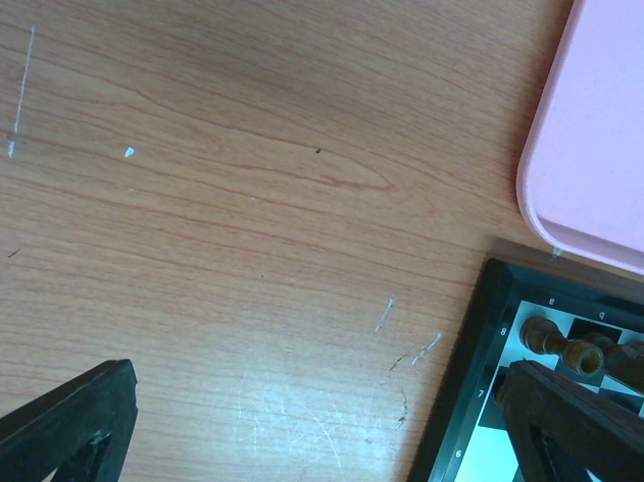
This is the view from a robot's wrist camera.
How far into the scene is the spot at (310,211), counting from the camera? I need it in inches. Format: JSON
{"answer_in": 6.7}

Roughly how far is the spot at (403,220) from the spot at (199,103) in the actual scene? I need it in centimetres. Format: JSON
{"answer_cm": 9.9}

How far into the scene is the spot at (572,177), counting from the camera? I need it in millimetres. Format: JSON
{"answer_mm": 196}

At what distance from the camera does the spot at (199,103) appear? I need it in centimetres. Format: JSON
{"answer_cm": 15.4}

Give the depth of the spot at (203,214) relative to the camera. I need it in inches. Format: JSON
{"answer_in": 6.3}

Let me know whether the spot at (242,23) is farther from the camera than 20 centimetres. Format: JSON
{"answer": false}

